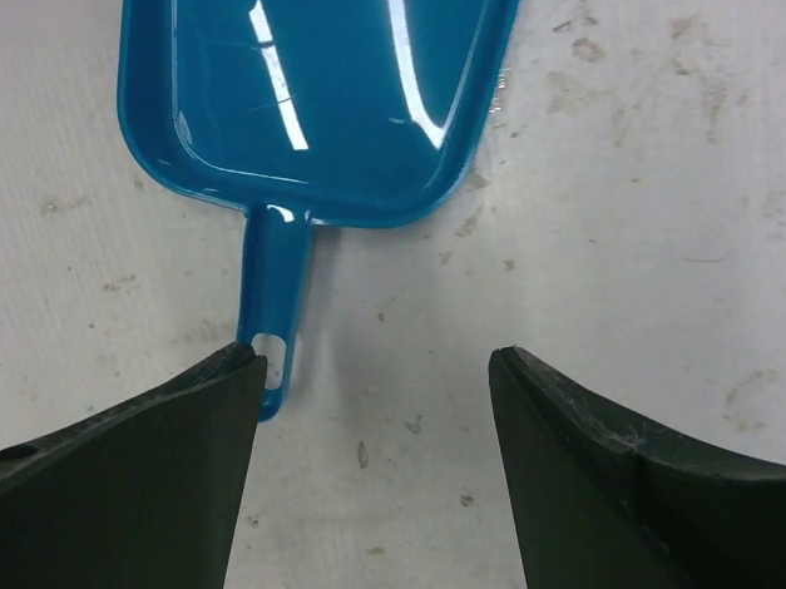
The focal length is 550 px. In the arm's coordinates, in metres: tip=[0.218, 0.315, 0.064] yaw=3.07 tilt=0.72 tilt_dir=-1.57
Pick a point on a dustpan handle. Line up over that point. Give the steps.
Dustpan handle: pixel (276, 256)
Where the gripper would land: (385, 314)
Offset right in the image ≈ -0.036 m
Offset up in the image ≈ 0.024 m
Image right, in the arm's axes = (cos(yaw), sin(yaw)) = (cos(3.07), sin(3.07)) = (-0.997, 0.072)
Image up, in the arm's axes = (-sin(yaw), cos(yaw)) = (-0.072, -0.997)
Move = offset right * image right + offset up * image up = -0.036 * (-0.997, 0.072) + 0.024 * (-0.072, -0.997) = (0.034, -0.027) m
Target = tip + move = (0.218, 0.315) + (0.034, -0.027) = (0.252, 0.288) m
Length of the move = sqrt(0.034^2 + (-0.027)^2) = 0.043 m
Lined up before moving (within 0.02 m)? 0.043 >= 0.02, so no
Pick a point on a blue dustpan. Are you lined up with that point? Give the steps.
Blue dustpan: pixel (305, 94)
Where the gripper would land: (385, 314)
Offset right in the image ≈ -0.029 m
Offset up in the image ≈ 0.078 m
Image right, in the arm's axes = (cos(yaw), sin(yaw)) = (cos(3.07), sin(3.07)) = (-0.997, 0.072)
Image up, in the arm's axes = (-sin(yaw), cos(yaw)) = (-0.072, -0.997)
Move = offset right * image right + offset up * image up = -0.029 * (-0.997, 0.072) + 0.078 * (-0.072, -0.997) = (0.023, -0.080) m
Target = tip + move = (0.218, 0.315) + (0.023, -0.080) = (0.241, 0.235) m
Length of the move = sqrt(0.023^2 + (-0.080)^2) = 0.083 m
Lined up (within 0.02 m)? 0.083 >= 0.02, so no
